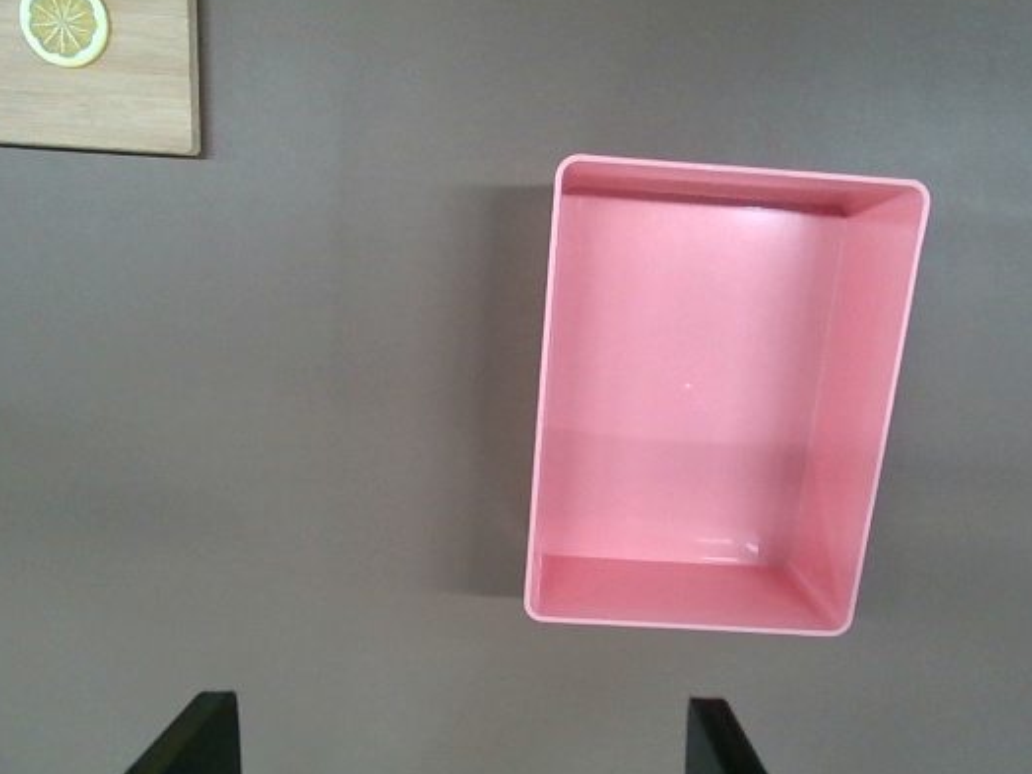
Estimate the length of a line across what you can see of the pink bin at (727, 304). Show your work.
Physical span: about 25.3 cm
Opposite edges: (541, 386), (889, 413)
Apparent span = sqrt((889 - 541)^2 + (413 - 386)^2) = 349 px
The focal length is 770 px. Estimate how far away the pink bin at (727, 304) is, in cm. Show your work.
Distance = focal length * physical span / apparent span = 770 * 25.3 / 349 = 55.8 cm
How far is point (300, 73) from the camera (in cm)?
55.2
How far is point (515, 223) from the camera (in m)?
0.579
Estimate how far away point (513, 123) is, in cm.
56.1
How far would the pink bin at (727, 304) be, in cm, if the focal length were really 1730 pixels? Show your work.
Distance = focal length * physical span / apparent span = 1730 * 25.3 / 349 = 125.4 cm
